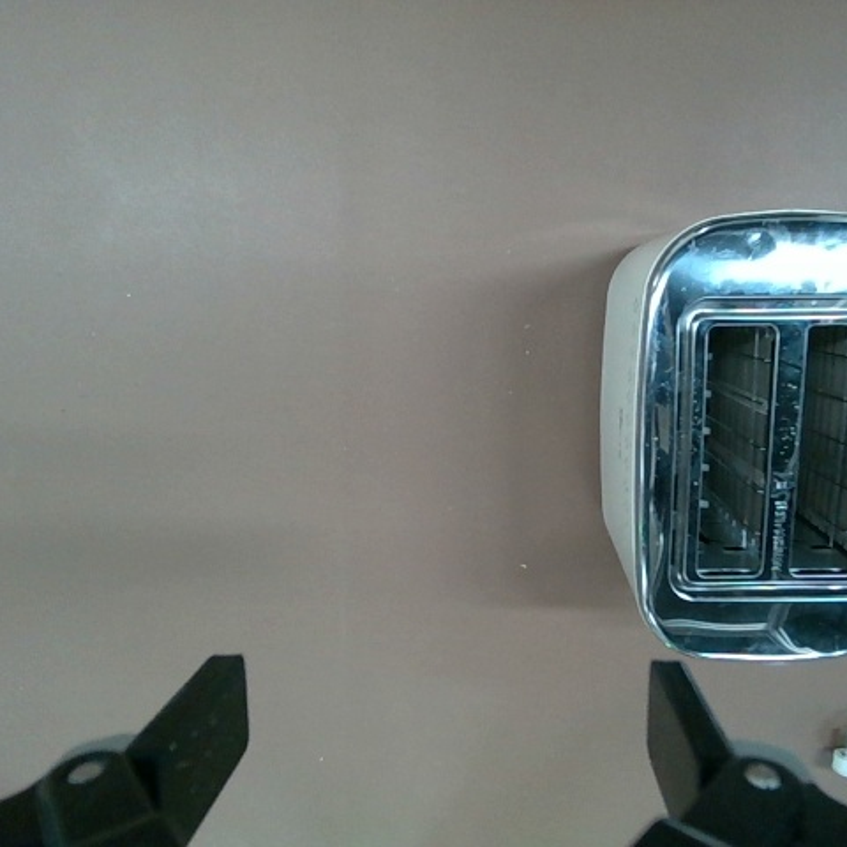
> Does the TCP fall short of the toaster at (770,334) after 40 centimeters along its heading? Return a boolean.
False
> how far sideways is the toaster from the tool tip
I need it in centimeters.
15.8 centimeters to the right
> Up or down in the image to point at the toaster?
Up
